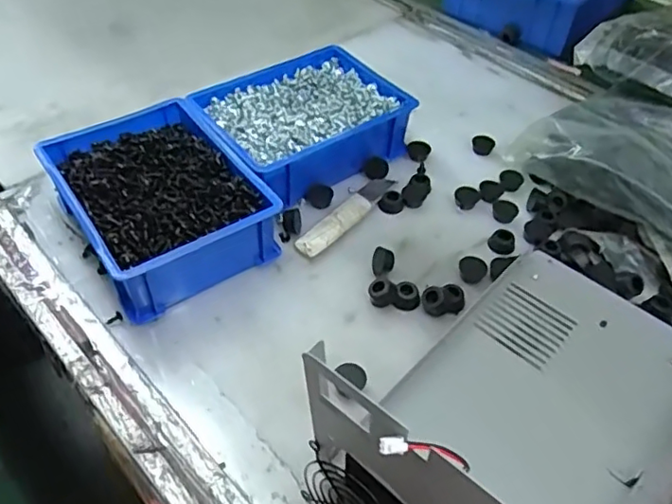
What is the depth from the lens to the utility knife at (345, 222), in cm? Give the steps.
Edges: (301, 253), (391, 179)
True size parallel to the image plane ≈ 11.2 cm
Size in pixels = sqrt((391 - 301)^2 + (253 - 179)^2) = 117 px
Focal length ≈ 580 px
Depth = focal length * true size / size in pixels = 580 * 11.2 / 117 = 55.5 cm
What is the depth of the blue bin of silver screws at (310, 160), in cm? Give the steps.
Edges: (188, 97), (418, 106)
True size parallel to the image plane ≈ 24.2 cm
Size in pixels = sqrt((418 - 188)^2 + (106 - 97)^2) = 230 px
Depth = focal length * true size / size in pixels = 580 * 24.2 / 230 = 61.0 cm
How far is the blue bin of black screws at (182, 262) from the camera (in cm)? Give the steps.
Edges: (121, 116), (216, 284)
True size parallel to the image plane ≈ 17.3 cm
Size in pixels = sqrt((216 - 121)^2 + (284 - 116)^2) = 193 px
Depth = focal length * true size / size in pixels = 580 * 17.3 / 193 = 52.0 cm
